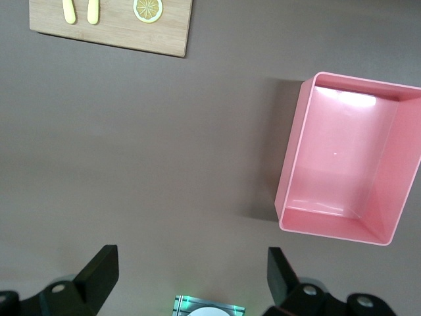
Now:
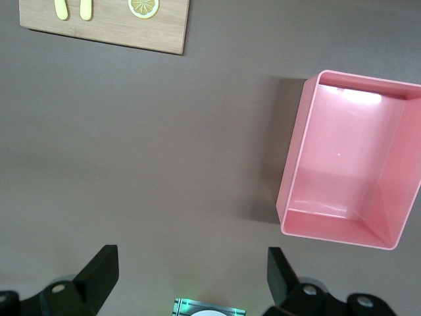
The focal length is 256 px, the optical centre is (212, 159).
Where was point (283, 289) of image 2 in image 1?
on the gripper
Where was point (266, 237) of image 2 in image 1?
[266, 235]
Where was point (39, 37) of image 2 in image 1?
[48, 40]
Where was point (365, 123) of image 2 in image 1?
[360, 123]
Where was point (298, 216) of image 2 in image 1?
[296, 213]
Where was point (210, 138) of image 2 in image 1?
[210, 138]
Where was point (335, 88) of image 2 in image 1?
[331, 90]
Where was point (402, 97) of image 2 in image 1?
[395, 99]
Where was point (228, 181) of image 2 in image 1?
[228, 179]
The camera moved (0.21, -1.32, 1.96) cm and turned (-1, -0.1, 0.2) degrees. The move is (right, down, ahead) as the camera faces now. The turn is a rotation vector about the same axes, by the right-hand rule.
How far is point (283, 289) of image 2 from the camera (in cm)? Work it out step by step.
Match in image 1: it moves with the camera, so can't triangulate
Estimated depth ≈ 11.6 cm
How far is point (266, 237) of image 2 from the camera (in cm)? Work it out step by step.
Match in image 1: (266, 235)
Lens distortion: small
With the camera's turn undone = (266, 235) rotated by (1, 0.1, -0.2) degrees = (266, 230)
Disparity in y = 230 − 237 = -7 px, too small to triangulate
Estimated depth ≈ 63.3 cm
